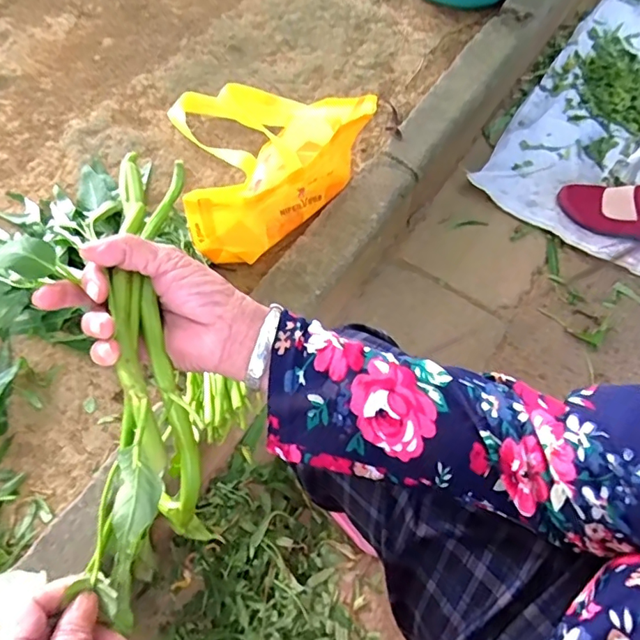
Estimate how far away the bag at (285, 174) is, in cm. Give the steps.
Opposite edges: (167, 110), (376, 109)
Physical size ≈ 29.0 cm
Size in the image = sqrt((376 - 167)^2 + (110 - 109)^2) = 209 px
Focal length ≈ 520 px
Depth = focal length * physical size / size in the image = 520 * 29.0 / 209 = 72.2 cm
